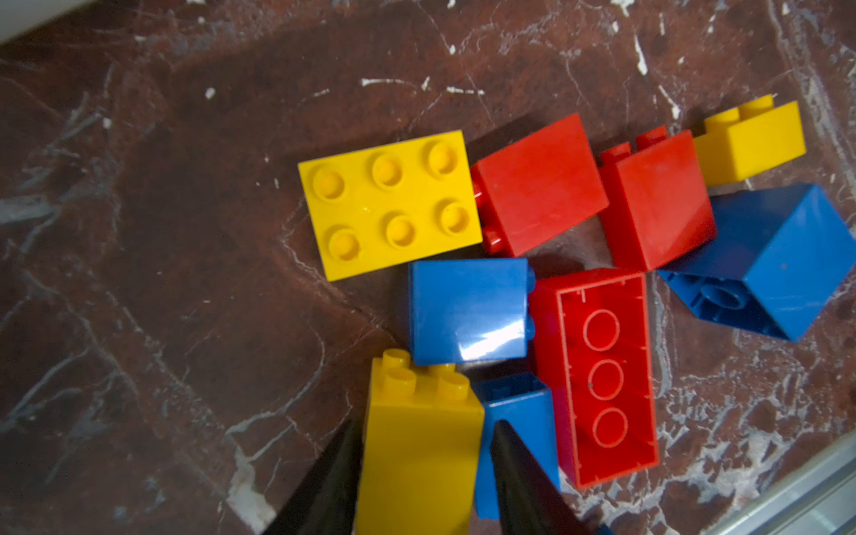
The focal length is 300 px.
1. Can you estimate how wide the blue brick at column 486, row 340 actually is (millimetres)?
39 mm
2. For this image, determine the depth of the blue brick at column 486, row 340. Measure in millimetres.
99 mm
